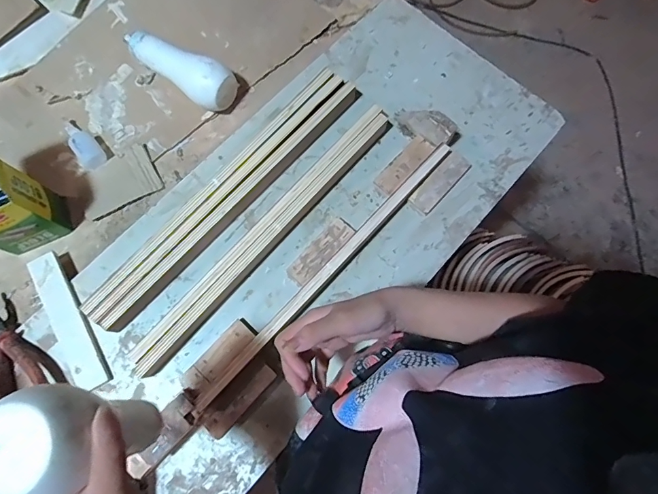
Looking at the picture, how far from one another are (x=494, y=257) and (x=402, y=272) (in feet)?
1.376

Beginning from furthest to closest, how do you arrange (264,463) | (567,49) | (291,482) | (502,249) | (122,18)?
1. (567,49)
2. (502,249)
3. (122,18)
4. (264,463)
5. (291,482)

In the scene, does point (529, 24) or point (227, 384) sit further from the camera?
point (529, 24)

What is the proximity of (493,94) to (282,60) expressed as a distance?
13.22 inches

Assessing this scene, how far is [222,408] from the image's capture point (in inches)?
18.83

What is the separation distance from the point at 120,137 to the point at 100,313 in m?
0.281

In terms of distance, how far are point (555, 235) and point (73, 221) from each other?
150.2 centimetres

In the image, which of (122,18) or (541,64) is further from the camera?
(541,64)

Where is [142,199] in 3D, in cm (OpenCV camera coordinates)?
(-27.0, -6.9, 58.3)

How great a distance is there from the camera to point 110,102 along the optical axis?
0.622m

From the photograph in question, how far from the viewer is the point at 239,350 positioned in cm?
49.7

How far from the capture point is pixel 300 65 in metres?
0.661

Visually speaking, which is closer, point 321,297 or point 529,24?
point 321,297

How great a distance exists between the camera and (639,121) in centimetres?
163.6

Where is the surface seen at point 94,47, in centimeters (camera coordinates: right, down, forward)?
(-37.0, -31.3, 63.4)

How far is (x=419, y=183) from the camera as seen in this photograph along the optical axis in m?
0.557

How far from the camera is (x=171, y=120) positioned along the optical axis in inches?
24.29

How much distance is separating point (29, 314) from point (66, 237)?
0.113 m

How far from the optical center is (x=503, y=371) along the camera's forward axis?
269 millimetres

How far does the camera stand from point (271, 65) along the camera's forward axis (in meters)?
0.654

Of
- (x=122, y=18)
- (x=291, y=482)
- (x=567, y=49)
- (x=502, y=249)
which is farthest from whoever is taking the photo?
(x=567, y=49)

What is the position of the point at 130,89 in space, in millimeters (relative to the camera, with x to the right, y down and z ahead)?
(-310, -246, 628)

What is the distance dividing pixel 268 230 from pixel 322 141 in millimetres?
164
